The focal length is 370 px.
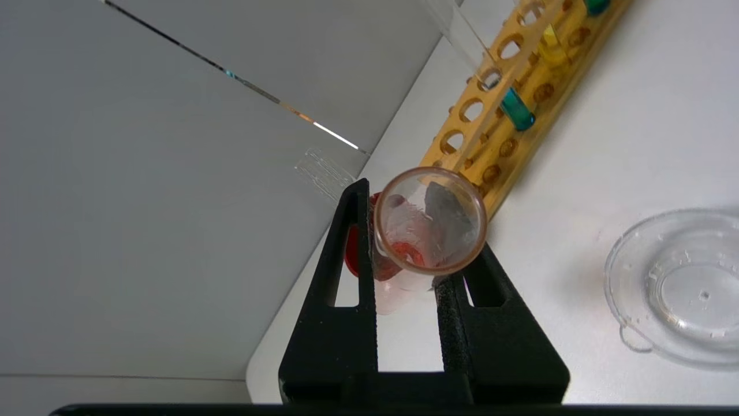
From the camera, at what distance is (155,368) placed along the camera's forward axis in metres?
0.51

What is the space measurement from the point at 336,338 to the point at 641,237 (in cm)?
27.8

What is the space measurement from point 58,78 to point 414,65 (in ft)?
1.27

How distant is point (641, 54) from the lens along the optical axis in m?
0.31

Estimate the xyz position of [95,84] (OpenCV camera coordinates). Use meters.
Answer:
(-0.251, -0.112, 0.343)

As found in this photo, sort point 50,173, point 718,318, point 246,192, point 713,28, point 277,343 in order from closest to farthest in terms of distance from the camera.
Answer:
point 718,318 < point 713,28 < point 50,173 < point 246,192 < point 277,343

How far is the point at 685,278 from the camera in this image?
24.2 centimetres

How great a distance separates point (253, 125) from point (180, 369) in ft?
1.22

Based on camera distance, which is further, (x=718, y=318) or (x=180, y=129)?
(x=180, y=129)

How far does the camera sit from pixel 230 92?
403mm

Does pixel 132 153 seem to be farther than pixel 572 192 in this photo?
Yes

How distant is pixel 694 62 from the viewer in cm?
28.1

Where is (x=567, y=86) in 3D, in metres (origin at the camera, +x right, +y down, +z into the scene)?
(0.185, -0.109, 0.339)

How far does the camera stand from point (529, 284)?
0.32 meters

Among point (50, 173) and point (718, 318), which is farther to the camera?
point (50, 173)

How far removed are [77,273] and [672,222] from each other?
0.55 m

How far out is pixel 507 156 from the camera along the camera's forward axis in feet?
1.18

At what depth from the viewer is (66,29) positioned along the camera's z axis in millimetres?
317

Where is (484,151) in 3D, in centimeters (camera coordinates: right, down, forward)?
(12.0, -5.4, 37.4)

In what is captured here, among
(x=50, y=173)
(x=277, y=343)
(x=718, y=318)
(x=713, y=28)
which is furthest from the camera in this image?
(x=277, y=343)

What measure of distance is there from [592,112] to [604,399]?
0.23 meters

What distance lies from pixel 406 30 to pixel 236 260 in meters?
0.37

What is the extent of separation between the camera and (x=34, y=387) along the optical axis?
437 mm
